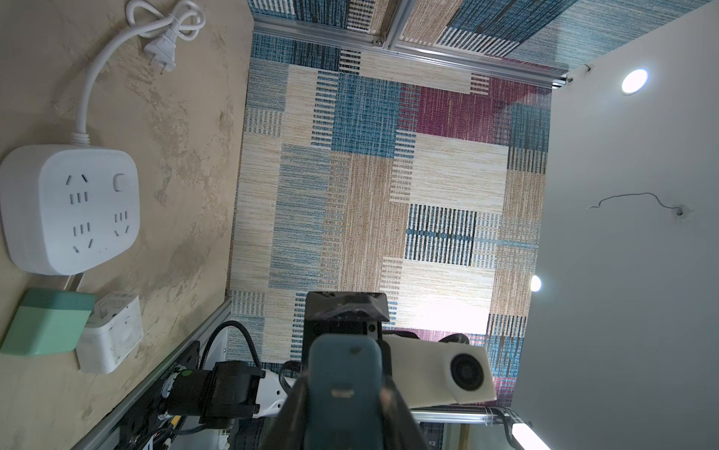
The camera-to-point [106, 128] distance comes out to 0.260 m.
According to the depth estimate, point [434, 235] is 0.781 m from the camera.
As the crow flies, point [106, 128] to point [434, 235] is 0.750 m.
